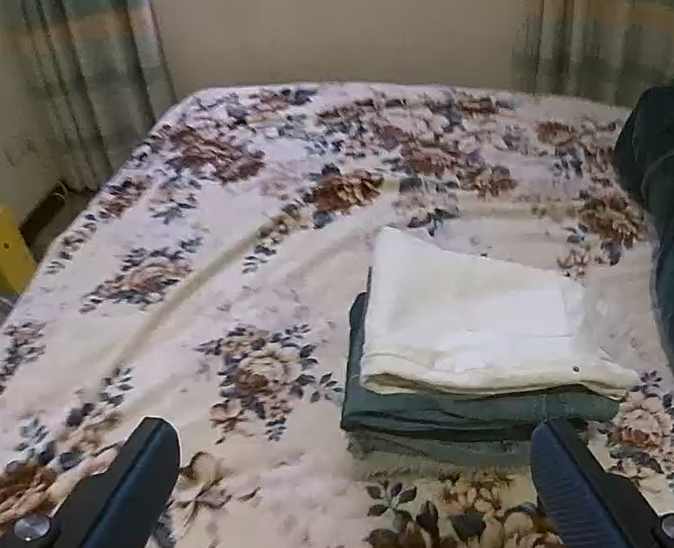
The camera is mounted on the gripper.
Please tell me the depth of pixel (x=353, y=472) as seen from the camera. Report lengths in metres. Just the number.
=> 0.626
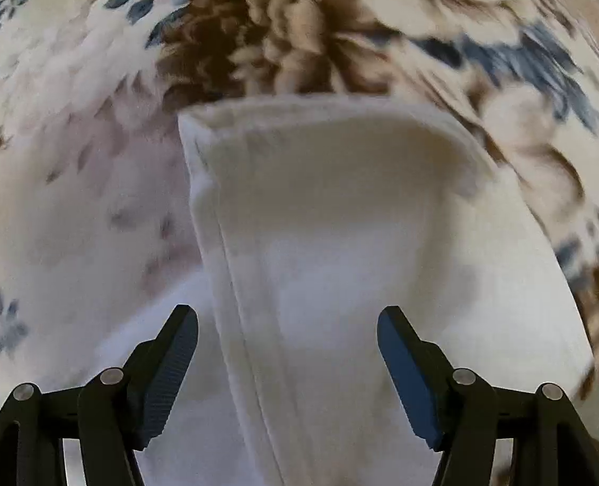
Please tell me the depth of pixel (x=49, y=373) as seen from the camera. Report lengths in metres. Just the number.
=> 0.185
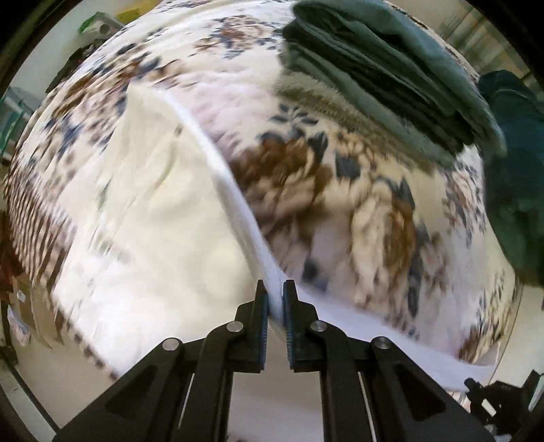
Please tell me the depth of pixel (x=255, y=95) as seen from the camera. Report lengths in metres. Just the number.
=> 0.328
